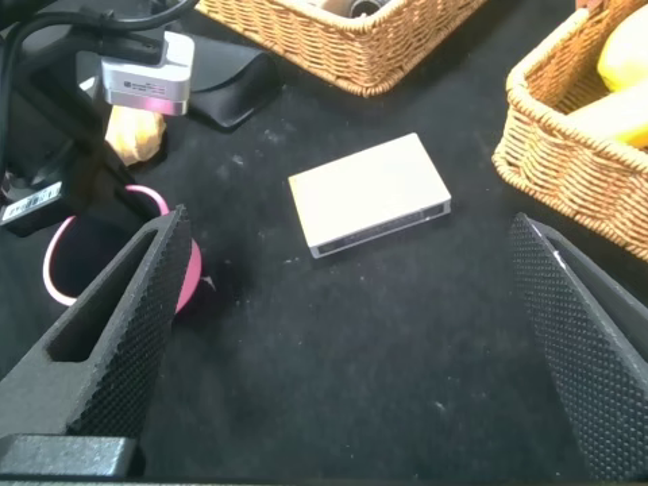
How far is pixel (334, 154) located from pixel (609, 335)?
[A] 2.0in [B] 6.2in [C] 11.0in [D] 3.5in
C
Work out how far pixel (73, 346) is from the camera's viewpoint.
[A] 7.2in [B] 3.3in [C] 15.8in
B
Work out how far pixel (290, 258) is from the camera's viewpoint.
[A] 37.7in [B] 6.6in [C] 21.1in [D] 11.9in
D
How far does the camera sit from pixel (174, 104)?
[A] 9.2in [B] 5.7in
A
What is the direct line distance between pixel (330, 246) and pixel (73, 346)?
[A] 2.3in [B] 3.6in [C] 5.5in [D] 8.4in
D
